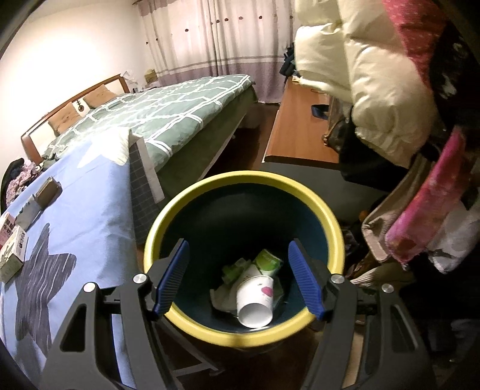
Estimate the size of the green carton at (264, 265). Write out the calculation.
Real size ~ 4.2 cm
Endpoints: (260, 272), (273, 254)
Size in the image = sqrt((273 - 260)**2 + (272 - 254)**2) = 22 px
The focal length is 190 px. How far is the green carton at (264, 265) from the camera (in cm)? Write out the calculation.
Distance = focal length * real size / size in the image = 190 * 4.2 / 22 = 36.3 cm
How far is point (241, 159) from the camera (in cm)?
167.3
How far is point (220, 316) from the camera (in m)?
0.308
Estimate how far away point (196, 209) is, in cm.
27.8
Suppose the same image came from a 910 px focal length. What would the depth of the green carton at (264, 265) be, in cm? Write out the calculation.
Distance = focal length * real size / size in the image = 910 * 4.2 / 22 = 173.7 cm
